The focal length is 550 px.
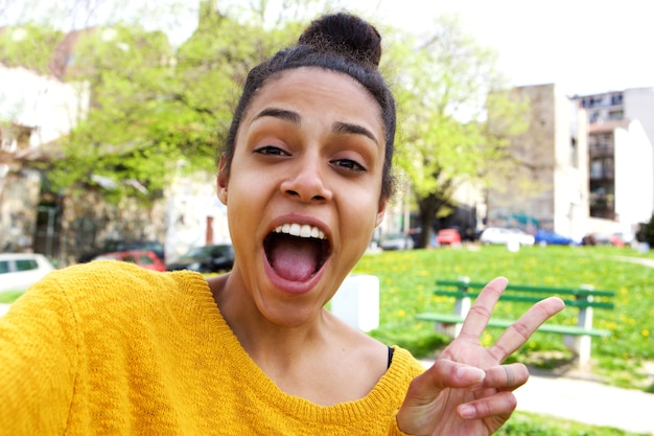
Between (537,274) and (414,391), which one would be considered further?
(537,274)

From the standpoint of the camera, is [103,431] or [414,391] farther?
[414,391]

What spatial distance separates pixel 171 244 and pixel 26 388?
77.3 feet

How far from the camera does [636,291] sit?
1127 cm

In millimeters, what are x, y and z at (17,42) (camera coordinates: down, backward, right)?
(-4363, -13734, -7700)

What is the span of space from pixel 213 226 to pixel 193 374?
26.6 metres

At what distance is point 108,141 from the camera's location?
50.8 ft

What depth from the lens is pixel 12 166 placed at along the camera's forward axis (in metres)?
19.4

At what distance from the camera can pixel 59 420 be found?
948mm

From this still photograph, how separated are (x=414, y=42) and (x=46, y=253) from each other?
1632 cm

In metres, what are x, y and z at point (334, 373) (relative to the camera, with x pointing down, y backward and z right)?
(0.41, -1.45, 0.02)

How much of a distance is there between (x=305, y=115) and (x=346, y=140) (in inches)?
4.4

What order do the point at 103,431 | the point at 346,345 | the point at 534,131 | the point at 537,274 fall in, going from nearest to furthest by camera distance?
the point at 103,431, the point at 346,345, the point at 537,274, the point at 534,131

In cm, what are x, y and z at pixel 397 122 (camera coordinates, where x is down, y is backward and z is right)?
(-30, -175, 22)

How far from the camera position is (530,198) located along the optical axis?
43.2 m

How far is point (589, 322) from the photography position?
25.0ft

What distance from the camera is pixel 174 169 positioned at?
15695 mm

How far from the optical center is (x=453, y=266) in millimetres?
15484

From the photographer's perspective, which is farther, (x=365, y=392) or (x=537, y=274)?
(x=537, y=274)

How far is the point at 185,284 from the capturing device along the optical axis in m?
1.34

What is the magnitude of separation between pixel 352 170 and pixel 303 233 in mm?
206

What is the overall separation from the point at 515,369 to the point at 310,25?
3.63 feet

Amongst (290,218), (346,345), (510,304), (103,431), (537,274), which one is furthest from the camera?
(537,274)
